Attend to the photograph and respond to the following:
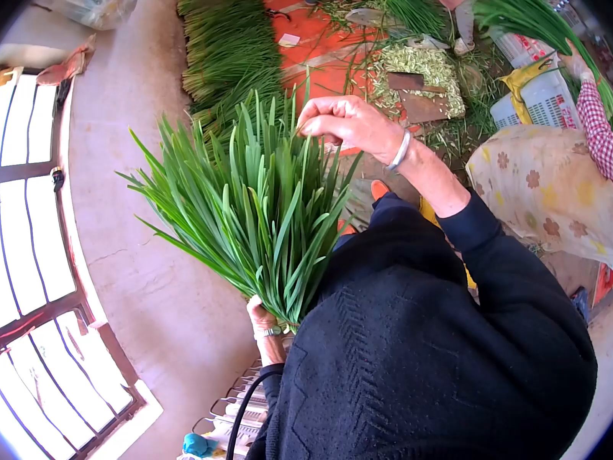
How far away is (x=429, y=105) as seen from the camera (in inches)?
36.00

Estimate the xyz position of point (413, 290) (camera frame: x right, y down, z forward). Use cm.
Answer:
(11.3, 6.3, 22.2)

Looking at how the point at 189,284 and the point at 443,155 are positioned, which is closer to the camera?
the point at 189,284

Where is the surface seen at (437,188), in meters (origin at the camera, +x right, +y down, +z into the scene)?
(0.153, -0.049, 0.241)

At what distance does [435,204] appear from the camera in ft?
0.881

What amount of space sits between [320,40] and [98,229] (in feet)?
4.921

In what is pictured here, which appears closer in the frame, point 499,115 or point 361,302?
point 361,302

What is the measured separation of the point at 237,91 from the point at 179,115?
0.350 metres

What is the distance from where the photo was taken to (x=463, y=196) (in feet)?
0.775

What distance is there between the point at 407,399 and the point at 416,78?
124.9 cm

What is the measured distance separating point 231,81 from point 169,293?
1.180 metres

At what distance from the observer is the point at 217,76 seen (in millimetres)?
1088

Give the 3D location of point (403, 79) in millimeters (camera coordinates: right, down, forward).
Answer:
(474, -738, 907)

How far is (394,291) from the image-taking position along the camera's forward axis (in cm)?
23.6

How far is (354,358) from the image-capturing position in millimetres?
188

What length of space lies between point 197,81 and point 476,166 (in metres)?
1.441

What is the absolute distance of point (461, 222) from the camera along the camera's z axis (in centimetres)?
25.2

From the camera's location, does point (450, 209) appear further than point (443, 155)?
No

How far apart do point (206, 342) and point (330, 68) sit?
61.17 inches

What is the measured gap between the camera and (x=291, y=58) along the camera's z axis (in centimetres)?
114.9

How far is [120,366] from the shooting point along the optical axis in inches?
18.27
